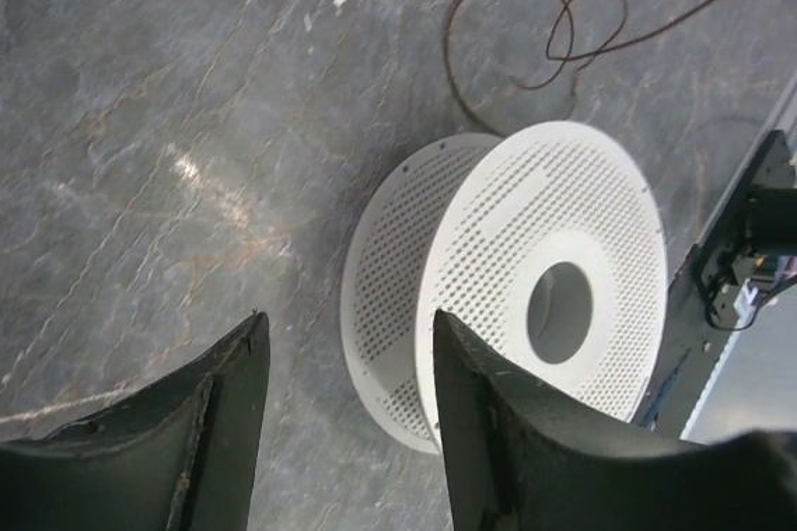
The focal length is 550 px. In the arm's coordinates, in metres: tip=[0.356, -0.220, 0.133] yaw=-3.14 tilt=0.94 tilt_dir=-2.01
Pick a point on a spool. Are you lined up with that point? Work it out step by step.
Spool: pixel (531, 234)
Spot straight below the gripper: (217, 287)
Error right in the image ≈ 0.138 m
Error up in the image ≈ 0.024 m
Image right, in the arm's axes = (cos(yaw), sin(yaw)) = (cos(-3.14), sin(-3.14)) = (-1.000, -0.002)
Image up, in the arm's axes = (-sin(yaw), cos(yaw)) = (0.002, -1.000)
Move = error right × image right + error up × image up = 0.138 × (-1.000, -0.002) + 0.024 × (0.002, -1.000) = (-0.138, -0.024) m
Goal = tip + move = (0.356, -0.220) + (-0.138, -0.024) = (0.218, -0.244) m
Length of the move = √((-0.138)² + (-0.024)²) = 0.140 m
Lined up (within 0.02 m)? 0.140 ≥ 0.02, so no
